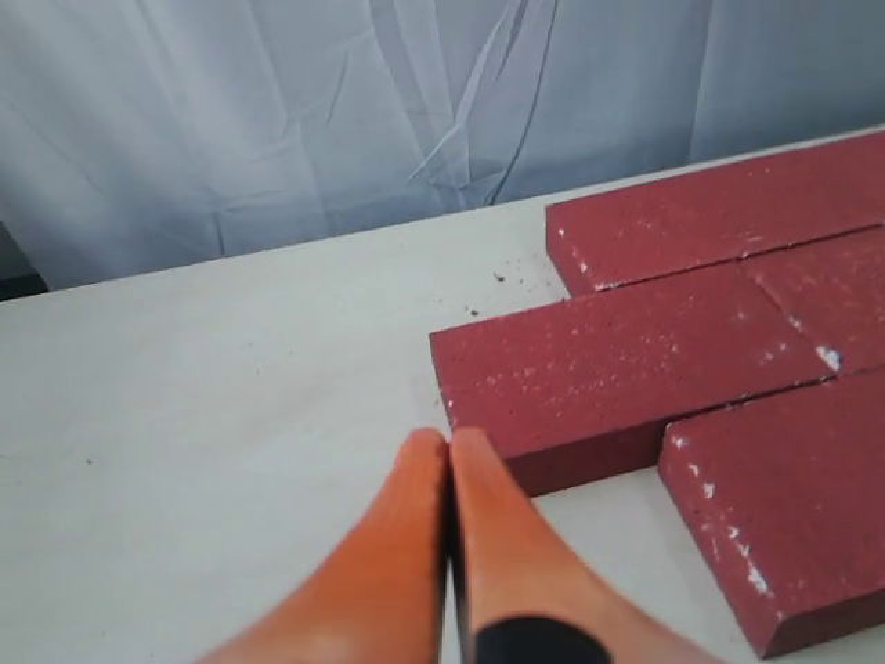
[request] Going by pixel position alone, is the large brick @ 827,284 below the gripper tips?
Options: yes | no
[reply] no
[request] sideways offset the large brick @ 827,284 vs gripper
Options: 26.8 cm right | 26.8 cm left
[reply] 26.8 cm right
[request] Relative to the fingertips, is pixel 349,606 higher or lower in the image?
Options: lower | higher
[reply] lower
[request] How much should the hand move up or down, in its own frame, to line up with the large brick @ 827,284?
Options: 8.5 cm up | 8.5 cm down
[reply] 8.5 cm down
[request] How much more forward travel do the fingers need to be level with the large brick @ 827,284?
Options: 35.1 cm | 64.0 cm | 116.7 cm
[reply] 35.1 cm
